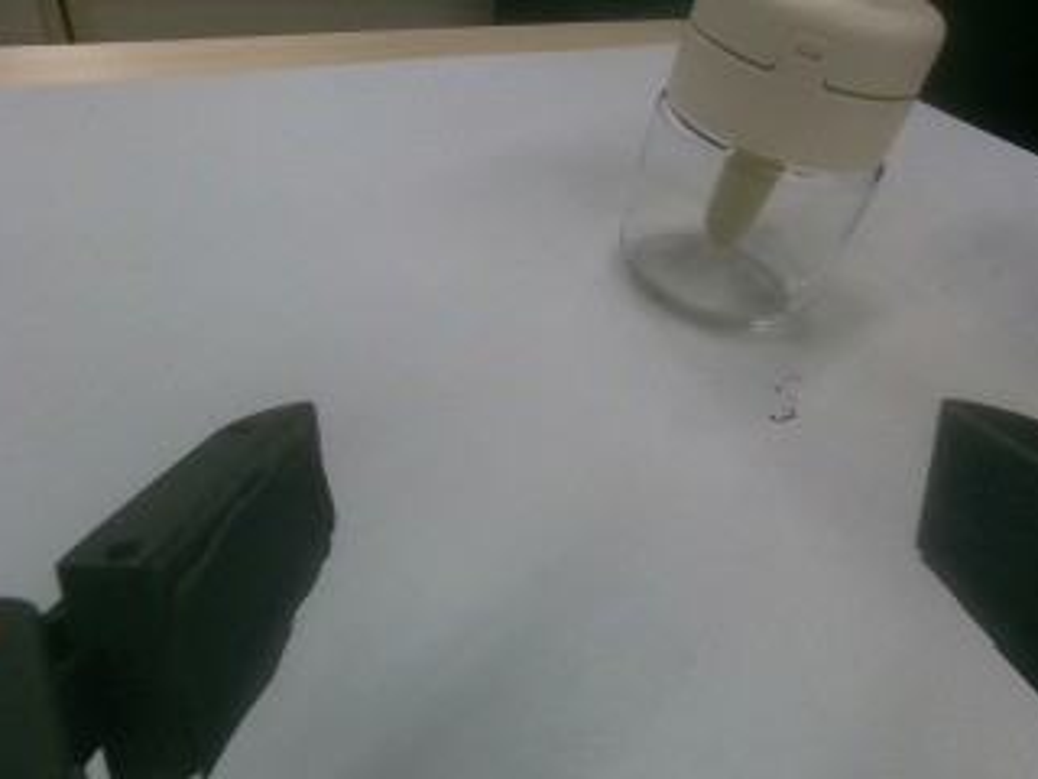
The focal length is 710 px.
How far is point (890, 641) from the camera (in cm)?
18.7
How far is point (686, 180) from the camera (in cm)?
24.2
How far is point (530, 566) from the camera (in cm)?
18.1
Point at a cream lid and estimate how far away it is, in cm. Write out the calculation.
Position in the image: (799, 73)
Opposite edges: (669, 86), (919, 86)
Span in pixels = 919 − 669 = 250 px
Actual span ≈ 7.7 cm
Depth = focal length × actual span ÷ span in pixels = 710 × 7.7 ÷ 250 = 21.9 cm
